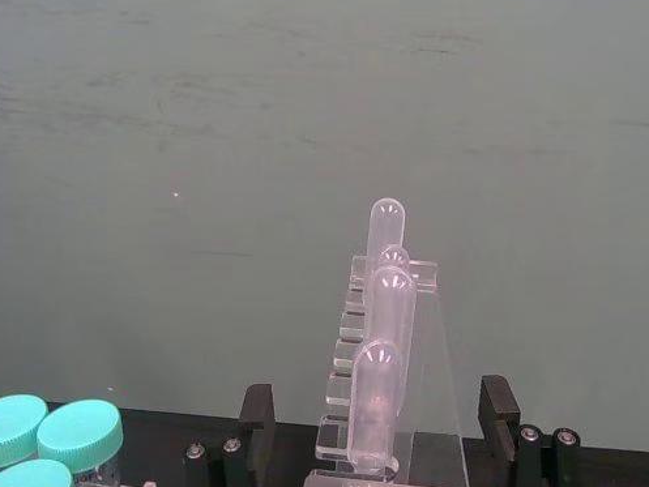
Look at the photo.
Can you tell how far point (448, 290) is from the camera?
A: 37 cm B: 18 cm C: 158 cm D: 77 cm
D
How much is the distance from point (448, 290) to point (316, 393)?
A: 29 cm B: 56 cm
A
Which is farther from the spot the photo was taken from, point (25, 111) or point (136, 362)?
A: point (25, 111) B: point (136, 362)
B
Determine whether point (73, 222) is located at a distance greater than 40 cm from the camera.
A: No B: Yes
B
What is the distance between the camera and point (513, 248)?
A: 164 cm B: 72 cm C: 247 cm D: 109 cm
B
